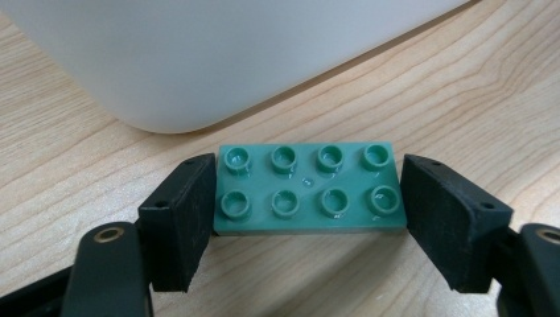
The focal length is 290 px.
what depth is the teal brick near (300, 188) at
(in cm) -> About 8.9cm from the camera.
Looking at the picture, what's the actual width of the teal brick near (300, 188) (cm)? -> Somewhere near 2.8cm.
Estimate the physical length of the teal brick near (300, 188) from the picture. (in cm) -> Around 5.7cm, longest side.
